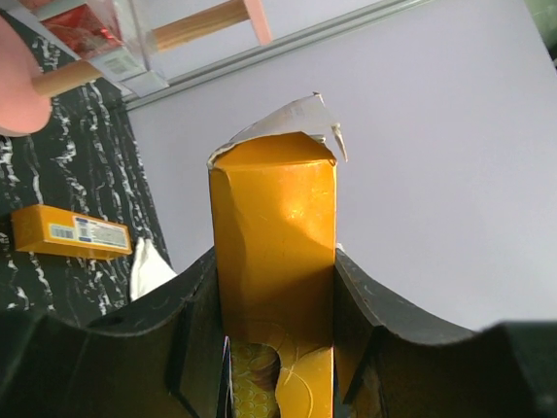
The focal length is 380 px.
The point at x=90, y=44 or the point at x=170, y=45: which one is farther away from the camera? point at x=170, y=45
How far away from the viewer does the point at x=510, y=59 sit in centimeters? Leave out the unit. 82.5
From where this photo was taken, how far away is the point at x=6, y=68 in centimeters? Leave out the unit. 48.4
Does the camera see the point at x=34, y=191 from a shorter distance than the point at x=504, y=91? Yes
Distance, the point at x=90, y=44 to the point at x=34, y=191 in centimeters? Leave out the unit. 27.4
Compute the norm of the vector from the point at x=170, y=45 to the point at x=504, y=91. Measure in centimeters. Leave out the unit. 73.0
